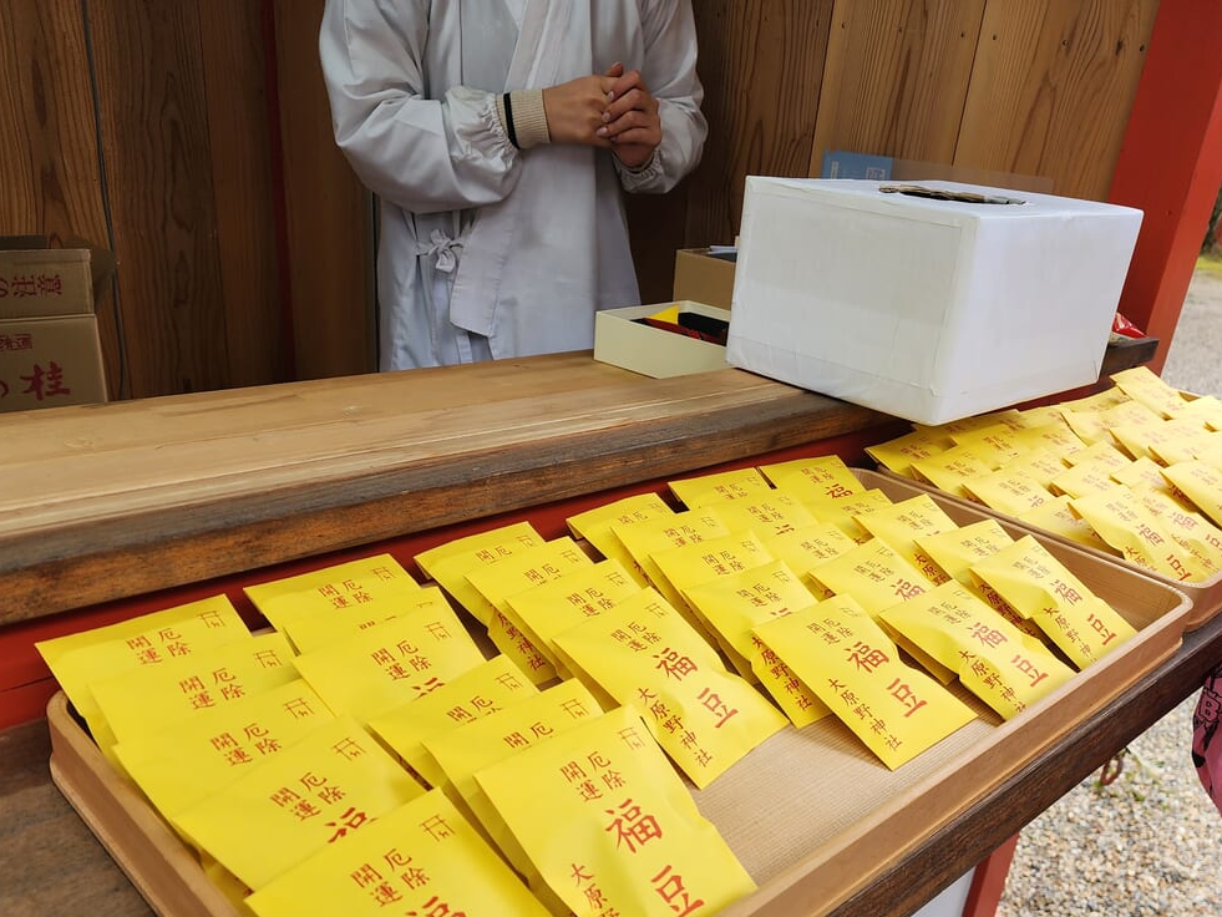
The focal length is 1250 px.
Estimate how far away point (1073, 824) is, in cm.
207.0
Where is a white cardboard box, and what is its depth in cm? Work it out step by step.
Location: (924, 292)
Edge pixels: (734, 289), (1120, 295)
Span in the image = √((1120 − 734)² + (295 − 289)²) = 386 px
Real span ≈ 35.7 cm
Depth = focal length × real span / span in the image = 1250 × 35.7 / 386 = 115.6 cm
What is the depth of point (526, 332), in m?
1.885
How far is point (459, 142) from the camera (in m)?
1.645
